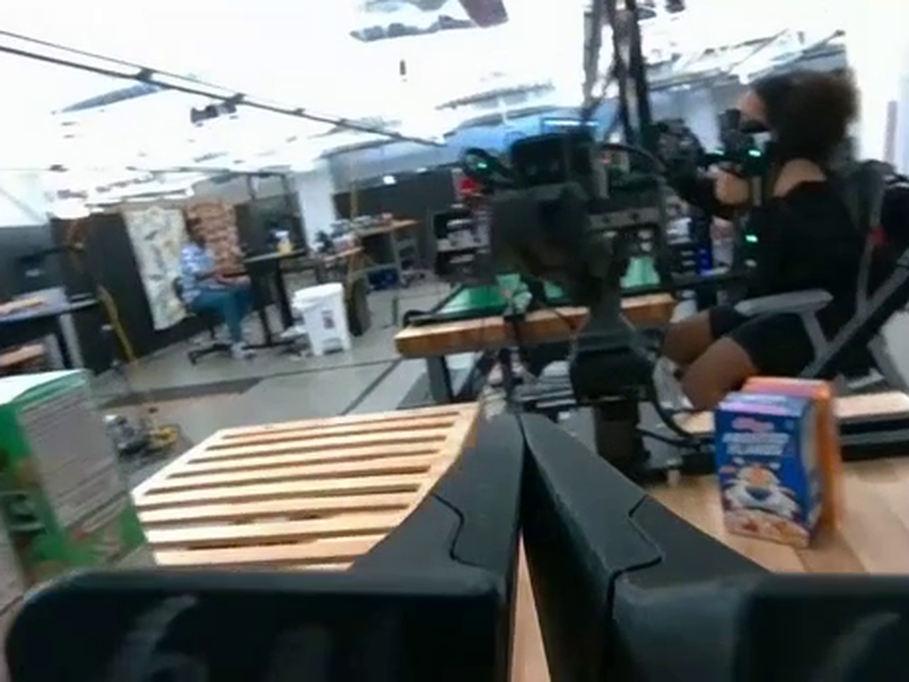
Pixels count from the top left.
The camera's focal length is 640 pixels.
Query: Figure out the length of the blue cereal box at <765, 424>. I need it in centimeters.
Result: Roughly 13.0 cm.
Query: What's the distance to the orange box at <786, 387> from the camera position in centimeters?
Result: Roughly 56.3 cm.
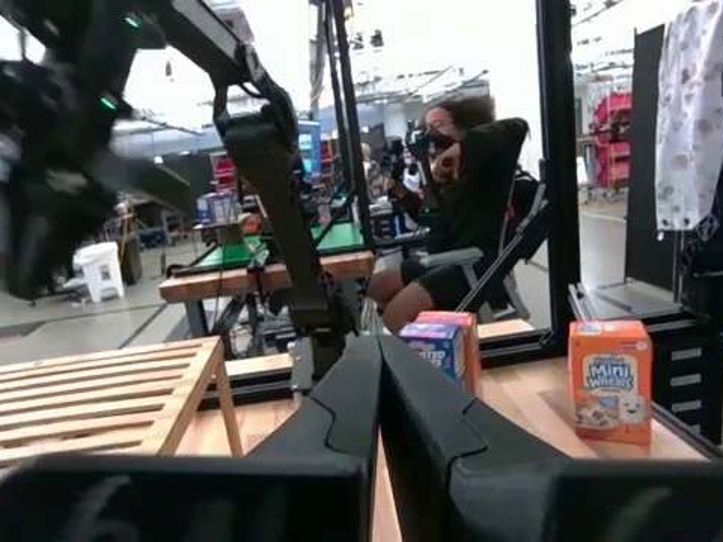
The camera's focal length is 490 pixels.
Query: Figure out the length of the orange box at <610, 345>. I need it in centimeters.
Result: Roughly 13.2 cm.
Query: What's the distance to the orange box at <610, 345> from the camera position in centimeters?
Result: Roughly 51.0 cm.
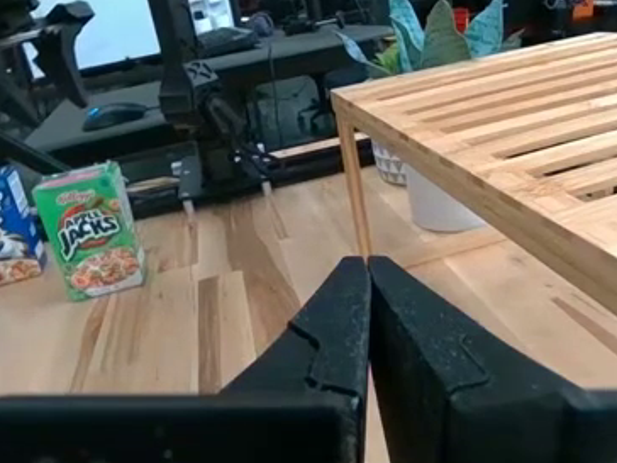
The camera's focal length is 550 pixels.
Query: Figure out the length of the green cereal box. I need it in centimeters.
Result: Roughly 12.8 cm.
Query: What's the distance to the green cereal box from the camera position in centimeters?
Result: Roughly 52.0 cm.
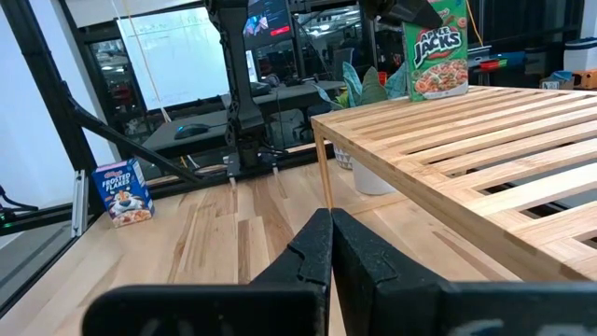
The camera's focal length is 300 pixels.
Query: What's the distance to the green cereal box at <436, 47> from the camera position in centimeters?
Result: Roughly 39.1 cm.
